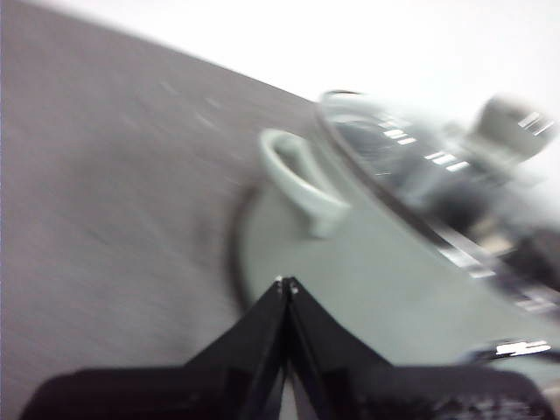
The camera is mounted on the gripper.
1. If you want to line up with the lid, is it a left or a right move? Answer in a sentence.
Aligning the TCP with the lid requires a shift to the right.
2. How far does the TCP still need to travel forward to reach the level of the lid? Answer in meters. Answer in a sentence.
The forward offset of the lid from the gripper's fingertips along the tool axis is 0.153 m.
